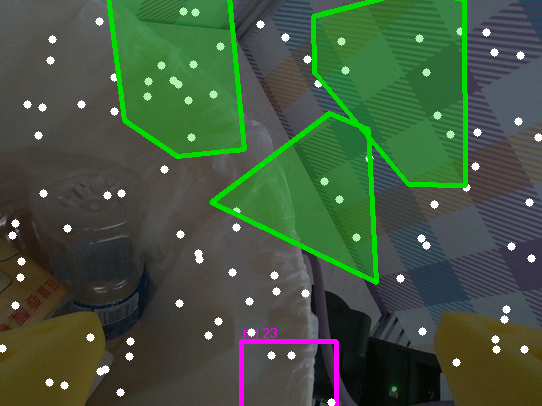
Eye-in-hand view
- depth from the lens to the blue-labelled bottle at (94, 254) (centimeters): 19.8
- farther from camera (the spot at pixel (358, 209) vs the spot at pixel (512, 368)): spot at pixel (358, 209)
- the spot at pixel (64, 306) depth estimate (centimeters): 18.9
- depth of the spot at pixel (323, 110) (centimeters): 70.6
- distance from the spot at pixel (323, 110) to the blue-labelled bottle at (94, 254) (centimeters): 60.0
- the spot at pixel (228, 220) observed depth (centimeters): 18.2
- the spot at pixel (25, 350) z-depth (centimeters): 6.7
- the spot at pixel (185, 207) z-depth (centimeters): 19.9
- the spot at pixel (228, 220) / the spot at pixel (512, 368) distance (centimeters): 13.8
